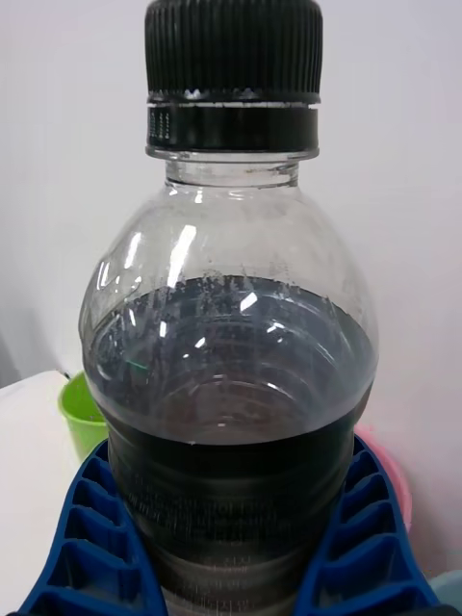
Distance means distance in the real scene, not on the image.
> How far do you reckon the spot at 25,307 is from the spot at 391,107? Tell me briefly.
Around 102.2 centimeters, point to point.
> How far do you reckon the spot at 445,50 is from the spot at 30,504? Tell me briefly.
Around 70.4 centimeters, point to point.
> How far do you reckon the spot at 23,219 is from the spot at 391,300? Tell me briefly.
Around 79.9 centimeters, point to point.
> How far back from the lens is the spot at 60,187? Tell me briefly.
Around 63.4 centimeters.
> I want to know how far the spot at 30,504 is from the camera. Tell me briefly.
56.5 centimeters.
